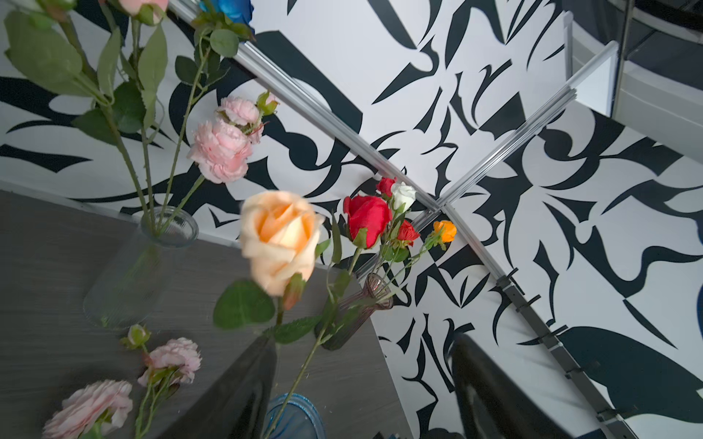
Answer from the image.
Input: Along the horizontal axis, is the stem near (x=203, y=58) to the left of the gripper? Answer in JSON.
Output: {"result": true}
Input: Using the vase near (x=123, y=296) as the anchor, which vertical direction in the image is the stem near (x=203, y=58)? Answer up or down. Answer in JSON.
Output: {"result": "up"}
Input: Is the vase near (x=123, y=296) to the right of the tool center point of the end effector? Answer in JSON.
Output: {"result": false}
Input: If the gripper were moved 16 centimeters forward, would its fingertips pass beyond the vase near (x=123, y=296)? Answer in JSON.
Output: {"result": false}
